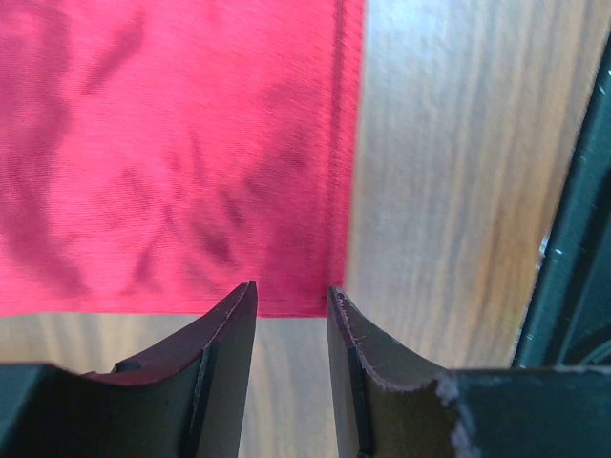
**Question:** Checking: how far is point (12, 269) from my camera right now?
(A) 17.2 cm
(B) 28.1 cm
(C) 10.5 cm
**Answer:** (A)

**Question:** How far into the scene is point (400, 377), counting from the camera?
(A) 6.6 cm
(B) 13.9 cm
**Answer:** (A)

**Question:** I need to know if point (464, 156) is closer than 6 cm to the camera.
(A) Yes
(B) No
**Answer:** (B)

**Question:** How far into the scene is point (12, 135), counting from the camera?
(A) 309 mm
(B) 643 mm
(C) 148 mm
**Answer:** (C)

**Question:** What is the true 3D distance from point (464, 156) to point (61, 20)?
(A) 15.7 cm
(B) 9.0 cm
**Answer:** (A)

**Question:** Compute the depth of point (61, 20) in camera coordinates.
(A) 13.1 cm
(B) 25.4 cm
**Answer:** (A)

